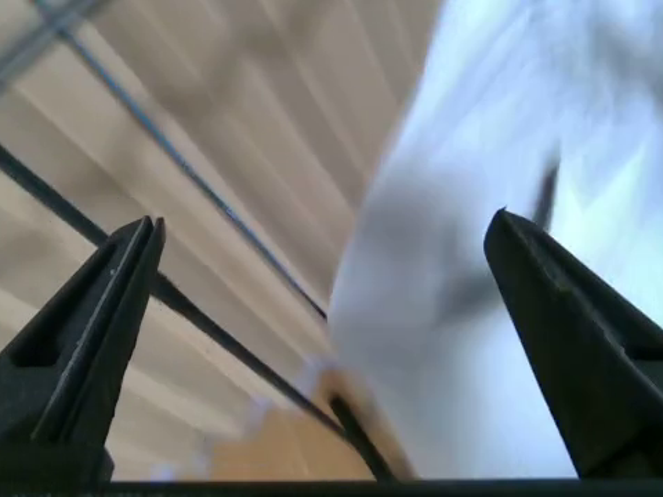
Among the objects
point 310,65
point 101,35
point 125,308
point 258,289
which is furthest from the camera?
point 258,289

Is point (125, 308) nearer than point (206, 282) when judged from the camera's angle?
Yes

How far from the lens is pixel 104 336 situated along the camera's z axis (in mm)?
111

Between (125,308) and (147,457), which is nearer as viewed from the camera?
(125,308)

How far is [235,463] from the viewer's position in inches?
49.91

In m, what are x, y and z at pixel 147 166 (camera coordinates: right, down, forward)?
(-0.306, -0.137, 0.723)

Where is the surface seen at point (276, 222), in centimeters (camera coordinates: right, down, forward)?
(-11.1, -5.2, 90.2)

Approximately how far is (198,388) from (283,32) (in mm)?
824

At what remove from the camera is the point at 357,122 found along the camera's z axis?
850 millimetres

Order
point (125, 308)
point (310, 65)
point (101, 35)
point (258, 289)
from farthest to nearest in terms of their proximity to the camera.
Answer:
1. point (258, 289)
2. point (310, 65)
3. point (101, 35)
4. point (125, 308)

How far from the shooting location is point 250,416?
4.221 ft

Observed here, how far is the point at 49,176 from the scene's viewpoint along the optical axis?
2.164ft

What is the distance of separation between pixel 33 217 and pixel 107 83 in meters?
0.26

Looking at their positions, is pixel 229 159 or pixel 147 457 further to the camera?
pixel 147 457

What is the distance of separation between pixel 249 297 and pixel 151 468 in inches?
23.13

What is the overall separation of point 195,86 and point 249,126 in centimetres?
11.2

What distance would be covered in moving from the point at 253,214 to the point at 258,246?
0.273 ft

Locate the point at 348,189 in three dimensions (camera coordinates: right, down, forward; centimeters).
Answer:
(3.2, -11.9, 92.4)

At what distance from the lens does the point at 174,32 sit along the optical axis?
0.66 metres

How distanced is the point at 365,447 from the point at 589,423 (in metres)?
1.08

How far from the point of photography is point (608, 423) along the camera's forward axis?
0.357ft

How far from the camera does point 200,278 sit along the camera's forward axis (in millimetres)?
933

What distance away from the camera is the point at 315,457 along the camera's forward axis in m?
1.19
